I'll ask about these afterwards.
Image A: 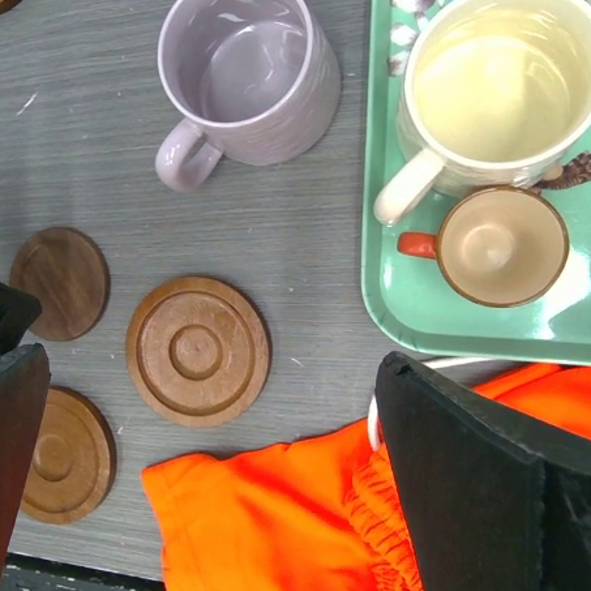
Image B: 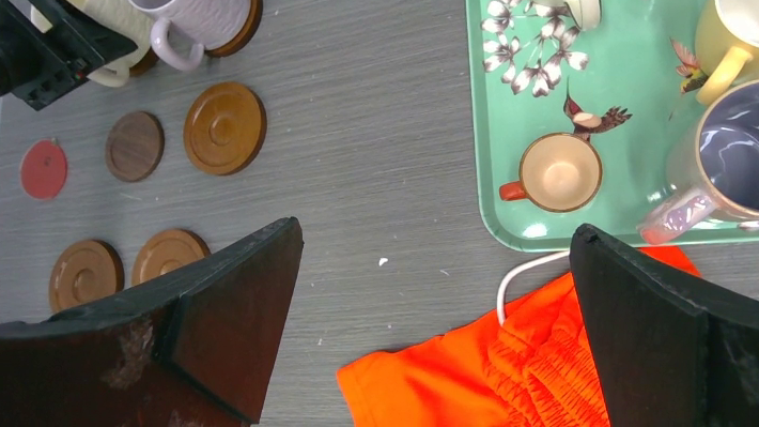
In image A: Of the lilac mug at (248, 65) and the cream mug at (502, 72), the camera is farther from the lilac mug.
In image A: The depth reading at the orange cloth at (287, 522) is 38 centimetres.
